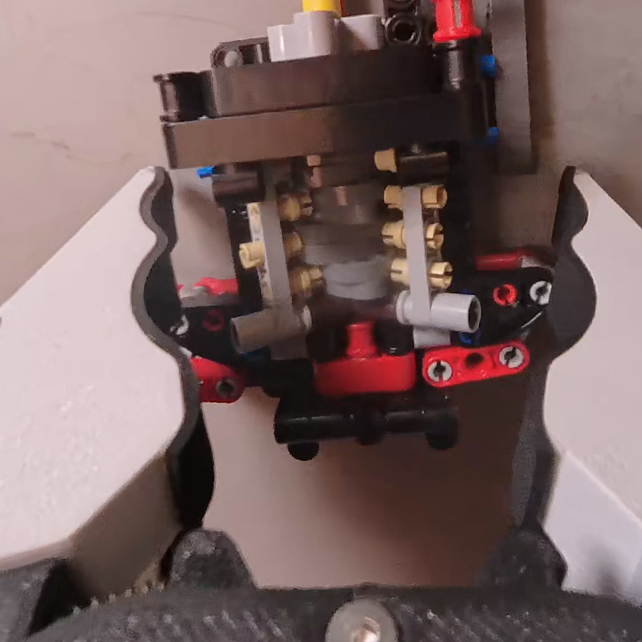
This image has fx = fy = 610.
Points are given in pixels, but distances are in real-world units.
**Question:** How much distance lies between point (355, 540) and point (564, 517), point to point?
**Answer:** 12.5 cm

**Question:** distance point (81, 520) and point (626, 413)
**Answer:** 6.3 cm

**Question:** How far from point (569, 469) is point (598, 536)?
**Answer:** 0.7 cm

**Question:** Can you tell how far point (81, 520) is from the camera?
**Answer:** 6.9 cm

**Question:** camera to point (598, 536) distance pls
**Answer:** 6.9 cm

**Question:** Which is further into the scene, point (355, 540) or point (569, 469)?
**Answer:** point (355, 540)

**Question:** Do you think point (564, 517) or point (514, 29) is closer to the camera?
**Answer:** point (564, 517)

